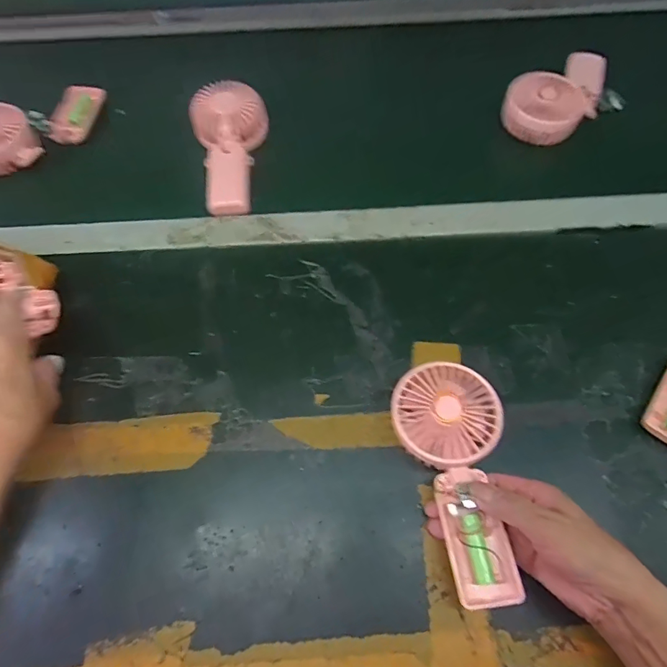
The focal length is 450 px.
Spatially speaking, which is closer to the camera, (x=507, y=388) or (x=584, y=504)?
(x=584, y=504)

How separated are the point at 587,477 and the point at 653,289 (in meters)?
0.209

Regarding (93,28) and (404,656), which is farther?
(93,28)

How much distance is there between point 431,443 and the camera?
1.168 feet

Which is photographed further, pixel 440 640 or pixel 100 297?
pixel 100 297

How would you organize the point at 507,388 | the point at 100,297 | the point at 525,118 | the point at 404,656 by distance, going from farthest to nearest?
the point at 525,118 > the point at 100,297 > the point at 507,388 > the point at 404,656

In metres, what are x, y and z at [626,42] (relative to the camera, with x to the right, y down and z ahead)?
(0.448, -0.445, 0.682)

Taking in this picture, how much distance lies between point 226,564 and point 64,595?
0.128 m

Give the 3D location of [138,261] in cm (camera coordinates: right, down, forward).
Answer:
(-21.4, -7.9, 48.9)

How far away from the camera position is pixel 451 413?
0.366 m

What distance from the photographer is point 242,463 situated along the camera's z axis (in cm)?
39.3

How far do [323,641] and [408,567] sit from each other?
84 mm

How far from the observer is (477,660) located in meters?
0.328

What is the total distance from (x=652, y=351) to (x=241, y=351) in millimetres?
405

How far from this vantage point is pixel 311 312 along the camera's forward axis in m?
0.460

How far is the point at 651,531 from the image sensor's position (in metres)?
0.364

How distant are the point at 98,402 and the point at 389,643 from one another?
0.324 m

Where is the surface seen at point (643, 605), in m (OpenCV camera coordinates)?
(0.192, 0.169, 0.276)

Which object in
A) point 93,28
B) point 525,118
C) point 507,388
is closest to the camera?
point 507,388

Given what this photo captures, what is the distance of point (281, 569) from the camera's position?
1.180 feet

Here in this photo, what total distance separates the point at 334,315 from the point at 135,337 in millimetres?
202

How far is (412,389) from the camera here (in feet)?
1.245

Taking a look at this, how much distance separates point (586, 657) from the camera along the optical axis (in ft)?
1.069
